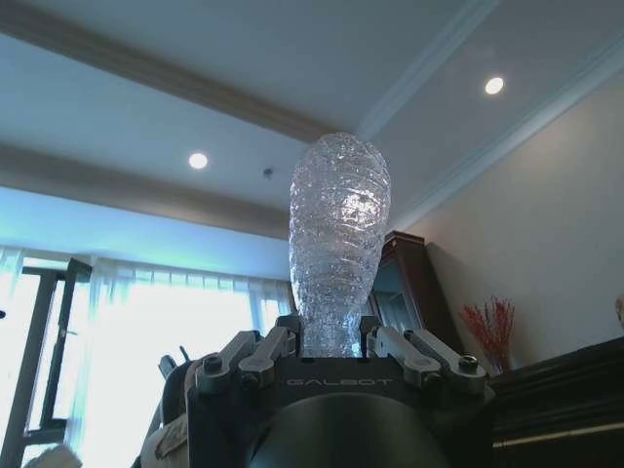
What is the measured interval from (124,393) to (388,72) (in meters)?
3.187

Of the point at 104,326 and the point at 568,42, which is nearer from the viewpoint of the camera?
the point at 568,42

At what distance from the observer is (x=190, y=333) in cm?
366.4

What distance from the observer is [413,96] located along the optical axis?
2699 millimetres

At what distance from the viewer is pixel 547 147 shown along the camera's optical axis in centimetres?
282.1

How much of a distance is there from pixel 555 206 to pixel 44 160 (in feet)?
12.124

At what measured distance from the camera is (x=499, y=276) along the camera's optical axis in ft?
9.705

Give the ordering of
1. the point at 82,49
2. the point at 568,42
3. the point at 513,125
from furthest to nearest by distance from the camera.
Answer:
the point at 513,125 → the point at 568,42 → the point at 82,49

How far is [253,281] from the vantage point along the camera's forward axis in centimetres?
443.4

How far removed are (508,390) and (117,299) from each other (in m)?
3.455

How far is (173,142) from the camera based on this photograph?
2.741 m

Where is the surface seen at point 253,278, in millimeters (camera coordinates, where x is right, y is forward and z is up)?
(-612, 4414, -474)

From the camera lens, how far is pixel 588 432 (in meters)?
0.586

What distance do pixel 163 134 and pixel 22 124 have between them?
0.850 meters

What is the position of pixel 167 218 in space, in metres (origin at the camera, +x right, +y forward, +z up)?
(-1.137, 3.102, 0.150)

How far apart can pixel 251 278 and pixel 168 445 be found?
123.41 inches

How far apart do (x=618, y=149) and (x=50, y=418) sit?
4.330 meters

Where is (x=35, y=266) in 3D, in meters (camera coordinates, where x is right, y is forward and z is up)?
(-2.377, 3.315, -0.257)

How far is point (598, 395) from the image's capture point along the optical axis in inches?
22.79

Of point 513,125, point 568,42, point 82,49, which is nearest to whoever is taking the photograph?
point 82,49

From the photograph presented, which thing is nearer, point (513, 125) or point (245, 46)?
point (245, 46)

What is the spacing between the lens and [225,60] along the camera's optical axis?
236.3 cm
